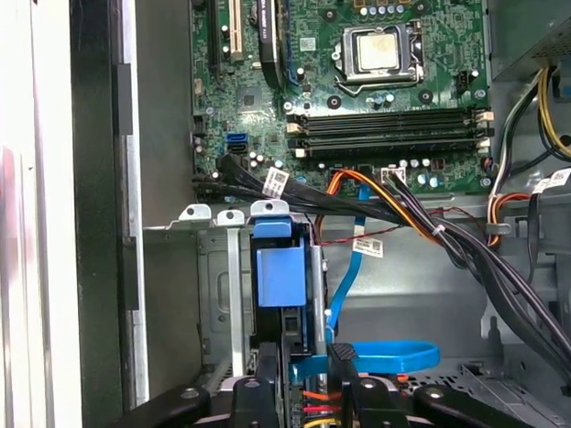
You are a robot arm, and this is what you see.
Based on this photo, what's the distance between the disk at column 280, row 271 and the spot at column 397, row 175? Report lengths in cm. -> ~14.9 centimeters
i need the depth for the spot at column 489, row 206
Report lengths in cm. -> Roughly 28.3 centimeters.
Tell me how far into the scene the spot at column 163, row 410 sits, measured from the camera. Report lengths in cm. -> That's 9.6 centimeters.
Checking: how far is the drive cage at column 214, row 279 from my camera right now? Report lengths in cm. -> 32.0 centimeters.
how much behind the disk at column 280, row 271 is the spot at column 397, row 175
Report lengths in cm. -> Close to 10.9 centimeters.
